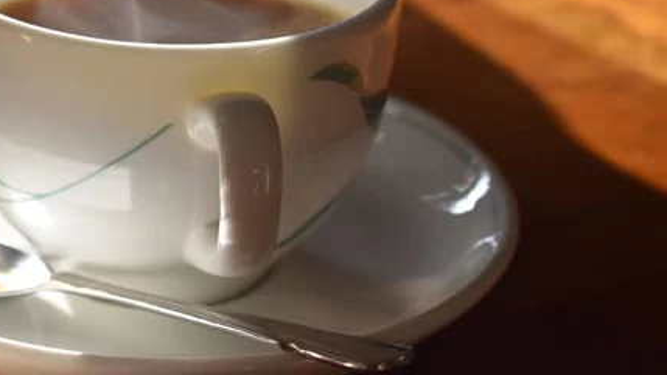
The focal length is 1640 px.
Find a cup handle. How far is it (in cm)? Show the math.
Pixel: (238, 184)
Endpoints: (238, 276), (240, 94)
Apparent span = √((240 − 238)² + (276 − 94)²) = 182 px
Actual span ≈ 3.3 cm
Depth = focal length × actual span / apparent span = 1640 × 3.3 / 182 = 29.7 cm
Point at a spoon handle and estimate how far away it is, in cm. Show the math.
Pixel: (251, 327)
Endpoints: (48, 280), (409, 361)
Apparent span = √((409 − 48)² + (361 − 280)²) = 370 px
Actual span ≈ 6.6 cm
Depth = focal length × actual span / apparent span = 1640 × 6.6 / 370 = 29.3 cm
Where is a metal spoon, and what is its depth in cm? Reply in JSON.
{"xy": [33, 276], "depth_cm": 32.5}
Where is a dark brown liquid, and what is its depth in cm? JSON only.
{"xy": [170, 11], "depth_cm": 36.7}
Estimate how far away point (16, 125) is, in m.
0.314
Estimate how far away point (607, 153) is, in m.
0.410
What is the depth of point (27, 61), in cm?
30.6
